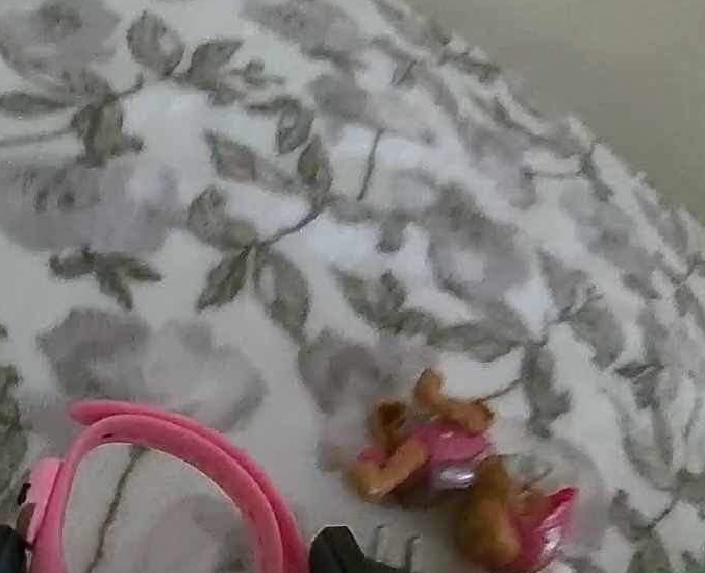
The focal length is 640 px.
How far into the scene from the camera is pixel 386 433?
0.682 ft

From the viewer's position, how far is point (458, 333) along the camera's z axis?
0.827ft

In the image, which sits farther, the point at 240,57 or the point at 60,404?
the point at 240,57

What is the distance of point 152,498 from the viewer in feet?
0.544

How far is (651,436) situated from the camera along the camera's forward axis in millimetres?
283

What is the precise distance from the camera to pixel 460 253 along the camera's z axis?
0.272 meters

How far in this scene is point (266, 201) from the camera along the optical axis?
0.769 ft

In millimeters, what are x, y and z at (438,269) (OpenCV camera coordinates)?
(36, -7, 263)

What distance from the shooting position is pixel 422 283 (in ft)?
0.837

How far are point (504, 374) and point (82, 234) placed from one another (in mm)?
168

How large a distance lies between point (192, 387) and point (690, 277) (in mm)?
345

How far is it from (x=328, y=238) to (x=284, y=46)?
127 millimetres

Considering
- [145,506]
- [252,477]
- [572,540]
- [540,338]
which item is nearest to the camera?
[252,477]

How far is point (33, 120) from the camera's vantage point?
0.722ft

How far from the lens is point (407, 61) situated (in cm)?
35.6

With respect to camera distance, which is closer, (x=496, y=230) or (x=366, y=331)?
(x=366, y=331)

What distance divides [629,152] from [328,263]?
330 mm

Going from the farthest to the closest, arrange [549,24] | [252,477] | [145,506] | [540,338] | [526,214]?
[549,24] → [526,214] → [540,338] → [145,506] → [252,477]

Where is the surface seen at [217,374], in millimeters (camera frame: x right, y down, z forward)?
(-42, 28, 196)

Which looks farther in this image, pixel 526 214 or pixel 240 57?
pixel 526 214

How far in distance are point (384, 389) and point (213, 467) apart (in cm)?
11.2

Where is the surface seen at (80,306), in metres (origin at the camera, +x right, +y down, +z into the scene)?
(-0.084, 0.005, 0.187)

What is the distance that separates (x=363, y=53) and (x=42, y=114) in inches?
7.20
